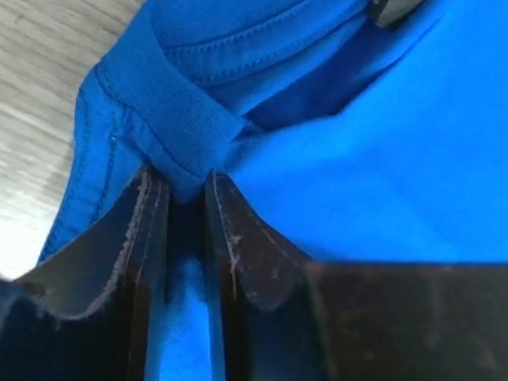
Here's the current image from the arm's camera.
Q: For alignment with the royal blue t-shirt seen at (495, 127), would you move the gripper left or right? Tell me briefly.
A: Right, no doubt.
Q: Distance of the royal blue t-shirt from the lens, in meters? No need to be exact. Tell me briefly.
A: About 0.18 m.
